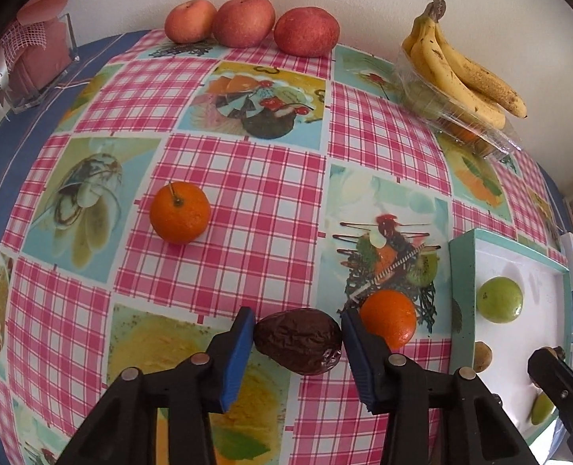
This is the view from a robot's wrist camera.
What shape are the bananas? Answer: The bananas are long and curved.
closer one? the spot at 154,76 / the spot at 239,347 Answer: The spot at 239,347 sits closer.
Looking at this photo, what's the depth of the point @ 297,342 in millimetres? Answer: Estimated at 104 mm.
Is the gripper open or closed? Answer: The gripper is partly open, with its fingers on either side of a dark, wrinkled round object.
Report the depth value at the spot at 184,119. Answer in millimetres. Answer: About 171 mm.
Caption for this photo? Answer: Robot gripper over a fruit-patterned tablecloth
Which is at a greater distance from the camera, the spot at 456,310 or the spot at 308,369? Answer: My answer is the spot at 456,310.
